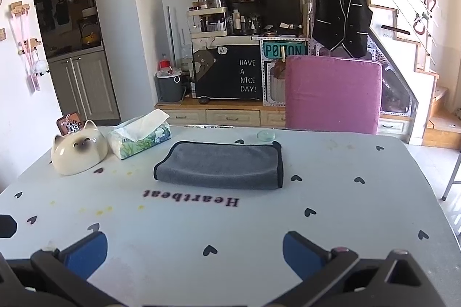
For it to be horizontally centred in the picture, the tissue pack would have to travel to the right.
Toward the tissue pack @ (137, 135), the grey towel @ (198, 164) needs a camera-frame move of 17.4 centimetres left, 8.6 centimetres up and 8.2 centimetres forward.
